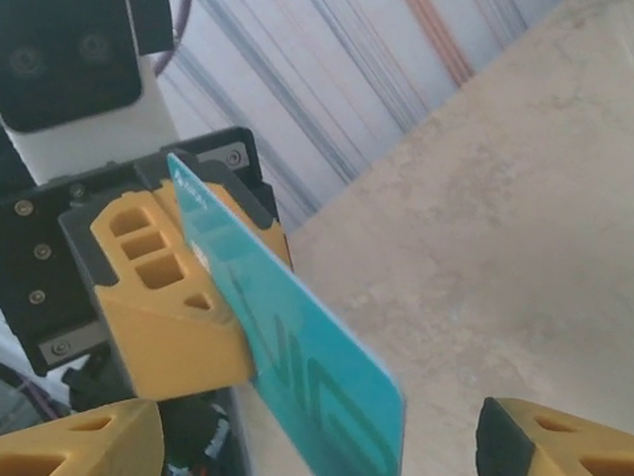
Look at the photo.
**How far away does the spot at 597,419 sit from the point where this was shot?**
11.5 inches.

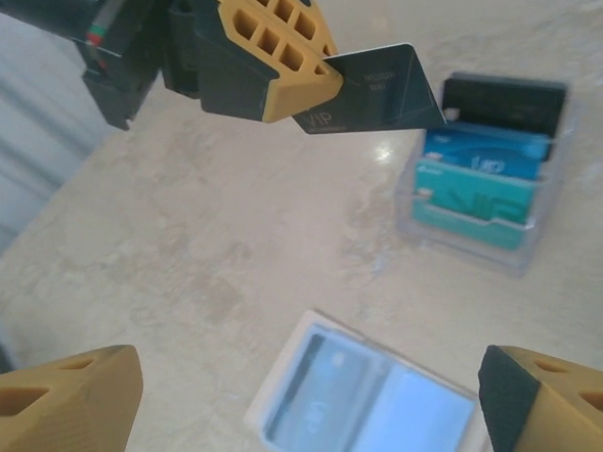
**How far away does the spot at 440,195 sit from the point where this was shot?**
12.5 inches.

